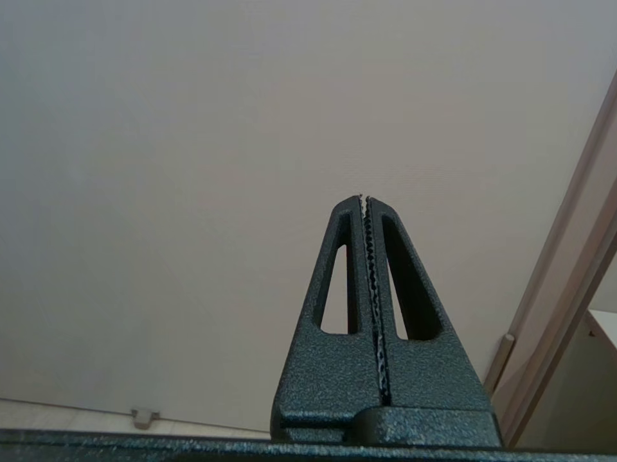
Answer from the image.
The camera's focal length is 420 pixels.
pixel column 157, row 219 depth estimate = 58.5 centimeters
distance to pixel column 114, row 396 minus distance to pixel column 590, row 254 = 23.1 centimeters
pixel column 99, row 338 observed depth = 71.3 centimeters
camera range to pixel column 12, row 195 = 60.1 centimeters
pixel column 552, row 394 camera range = 68.3 centimeters
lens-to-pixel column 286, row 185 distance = 53.5 centimeters
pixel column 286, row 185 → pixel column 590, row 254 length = 42.3 centimeters
